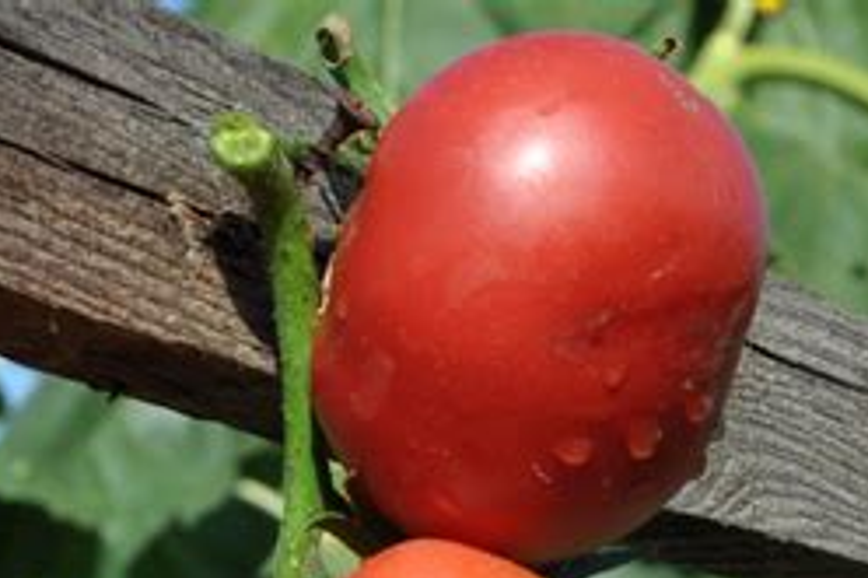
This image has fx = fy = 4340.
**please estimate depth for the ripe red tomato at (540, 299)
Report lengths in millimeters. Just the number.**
701

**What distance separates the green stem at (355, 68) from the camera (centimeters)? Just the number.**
72.6

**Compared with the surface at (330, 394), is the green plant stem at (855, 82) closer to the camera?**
No

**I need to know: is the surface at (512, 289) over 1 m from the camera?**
No

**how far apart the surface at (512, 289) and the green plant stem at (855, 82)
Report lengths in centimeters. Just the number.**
70.0

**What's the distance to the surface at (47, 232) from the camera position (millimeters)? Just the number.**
730

